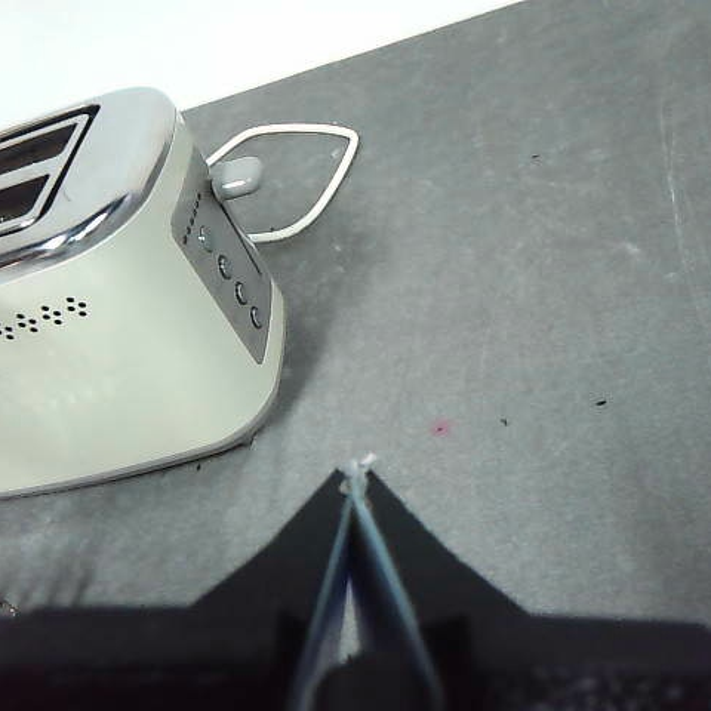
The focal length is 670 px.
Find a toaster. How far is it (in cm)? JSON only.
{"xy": [80, 326], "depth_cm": 32.2}
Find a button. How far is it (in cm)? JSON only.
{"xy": [206, 237], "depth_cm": 36.1}
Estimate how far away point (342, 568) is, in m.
0.11
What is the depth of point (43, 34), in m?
0.74
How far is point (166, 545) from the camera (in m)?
0.39
